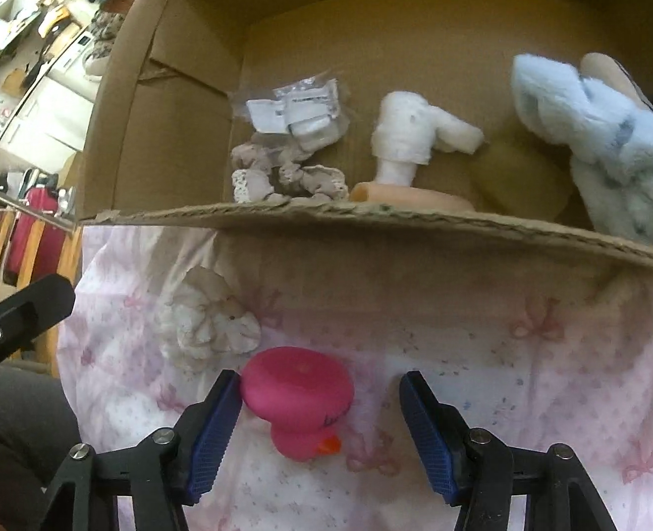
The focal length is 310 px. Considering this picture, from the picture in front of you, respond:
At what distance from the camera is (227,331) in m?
0.141

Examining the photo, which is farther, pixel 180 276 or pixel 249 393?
pixel 180 276

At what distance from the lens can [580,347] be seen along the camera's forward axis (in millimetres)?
88

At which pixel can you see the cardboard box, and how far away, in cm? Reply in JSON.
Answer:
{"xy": [374, 216], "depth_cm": 5.3}

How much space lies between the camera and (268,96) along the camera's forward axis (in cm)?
16.1

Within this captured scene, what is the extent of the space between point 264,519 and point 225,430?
0.222 ft

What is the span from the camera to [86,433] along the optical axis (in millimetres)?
173

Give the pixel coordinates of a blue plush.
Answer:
(622, 154)

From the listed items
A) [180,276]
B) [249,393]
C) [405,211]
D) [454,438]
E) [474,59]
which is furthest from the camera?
[180,276]

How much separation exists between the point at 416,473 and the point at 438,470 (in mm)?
43

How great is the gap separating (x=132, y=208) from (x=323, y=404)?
130mm

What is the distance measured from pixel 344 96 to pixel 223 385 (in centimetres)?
15.7

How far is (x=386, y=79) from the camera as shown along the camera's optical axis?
0.473ft

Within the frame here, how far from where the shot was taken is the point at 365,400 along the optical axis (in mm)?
119

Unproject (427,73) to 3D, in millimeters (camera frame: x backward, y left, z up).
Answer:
(-134, -54, 105)

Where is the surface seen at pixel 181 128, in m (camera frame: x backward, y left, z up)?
(-0.154, 0.085, 0.084)

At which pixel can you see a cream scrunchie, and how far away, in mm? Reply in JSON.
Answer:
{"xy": [208, 325], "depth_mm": 133}

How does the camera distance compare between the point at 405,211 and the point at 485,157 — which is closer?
the point at 405,211

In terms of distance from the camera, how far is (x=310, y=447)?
100mm

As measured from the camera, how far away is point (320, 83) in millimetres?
156

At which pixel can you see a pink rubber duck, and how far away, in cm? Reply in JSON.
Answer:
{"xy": [298, 399], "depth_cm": 9.8}

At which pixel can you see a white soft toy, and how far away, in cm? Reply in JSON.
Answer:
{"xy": [411, 139], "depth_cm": 11.6}
